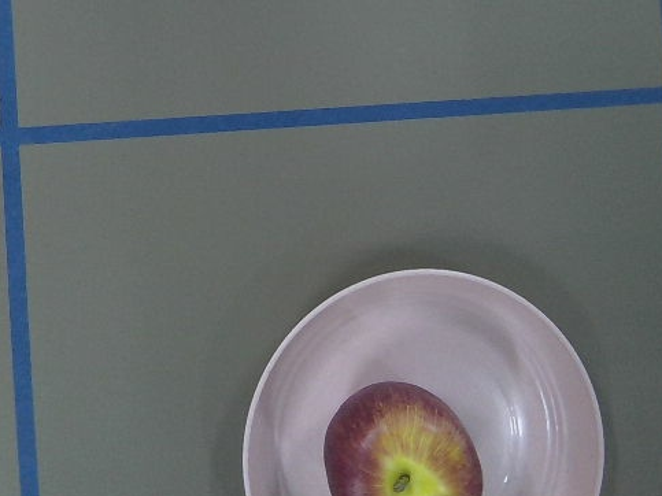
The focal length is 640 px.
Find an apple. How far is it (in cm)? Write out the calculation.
Pixel: (400, 456)
Edge pixels: (324, 448), (473, 448)
Size in pixels = 473 - 324 = 149 px
Real size ≈ 7.3 cm
Distance from the camera = focal length · real size / size in pixels = 640 · 7.3 / 149 = 31.4 cm
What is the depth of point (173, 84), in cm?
37.7
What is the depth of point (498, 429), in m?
0.375
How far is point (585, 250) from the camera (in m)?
0.387
